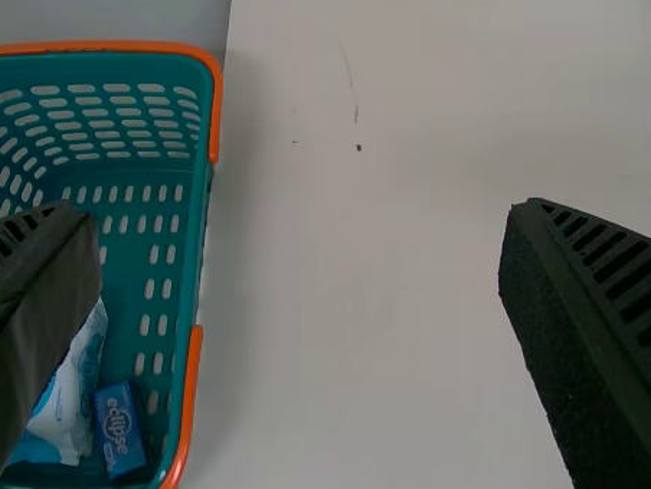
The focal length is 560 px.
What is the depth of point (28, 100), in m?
0.542
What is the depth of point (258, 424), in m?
0.399
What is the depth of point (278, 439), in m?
0.395
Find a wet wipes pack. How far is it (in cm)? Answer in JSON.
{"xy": [72, 398], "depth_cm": 49.3}
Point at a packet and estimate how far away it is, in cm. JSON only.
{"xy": [120, 429], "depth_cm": 50.4}
